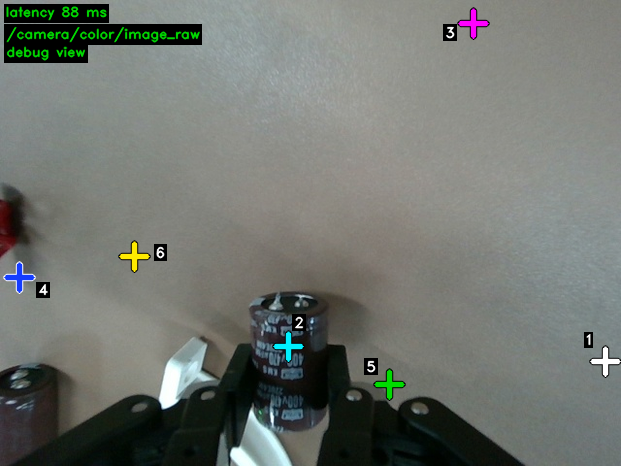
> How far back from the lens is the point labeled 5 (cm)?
Estimated at 17.4 cm.
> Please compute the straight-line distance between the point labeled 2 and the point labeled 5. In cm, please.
6.6 cm or so.
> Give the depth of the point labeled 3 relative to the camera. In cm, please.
I'd estimate 14.0 cm.
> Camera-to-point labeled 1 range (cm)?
Looks like 15.4 cm.
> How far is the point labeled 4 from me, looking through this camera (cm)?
Looks like 20.5 cm.
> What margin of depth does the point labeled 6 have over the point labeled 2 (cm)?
5.3 cm behind.
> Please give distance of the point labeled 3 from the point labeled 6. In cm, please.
That's roughly 18.2 cm.
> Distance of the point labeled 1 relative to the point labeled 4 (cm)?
Estimated: 28.8 cm.
